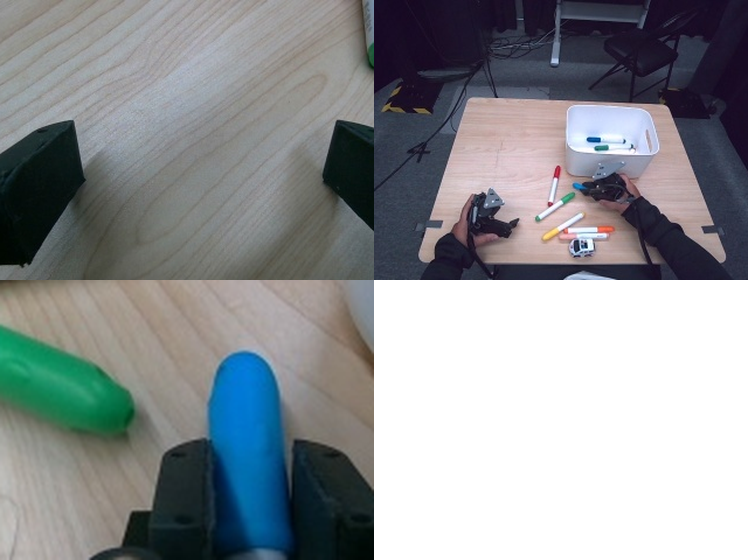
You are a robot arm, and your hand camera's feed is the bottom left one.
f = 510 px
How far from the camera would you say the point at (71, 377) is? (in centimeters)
The depth is 11.2 cm.

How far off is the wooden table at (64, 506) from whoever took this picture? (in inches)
Approximately 4.5 in.

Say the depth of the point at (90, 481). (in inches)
It's roughly 4.6 in from the lens.

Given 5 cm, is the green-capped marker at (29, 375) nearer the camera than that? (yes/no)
No.

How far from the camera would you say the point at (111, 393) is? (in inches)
Roughly 4.4 in from the viewpoint.

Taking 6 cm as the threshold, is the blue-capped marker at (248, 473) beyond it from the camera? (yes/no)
Yes.

